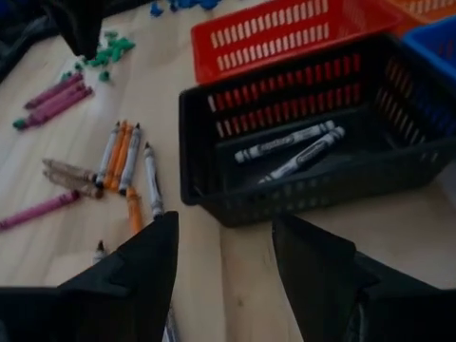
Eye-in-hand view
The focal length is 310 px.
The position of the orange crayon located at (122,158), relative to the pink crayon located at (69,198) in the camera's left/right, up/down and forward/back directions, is 4.3 cm right, 3.6 cm up and 1.4 cm forward.
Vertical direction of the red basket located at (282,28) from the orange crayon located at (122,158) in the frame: up
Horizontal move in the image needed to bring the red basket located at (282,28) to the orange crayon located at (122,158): left.
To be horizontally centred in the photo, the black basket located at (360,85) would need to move left.
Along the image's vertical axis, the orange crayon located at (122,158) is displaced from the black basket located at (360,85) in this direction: down.
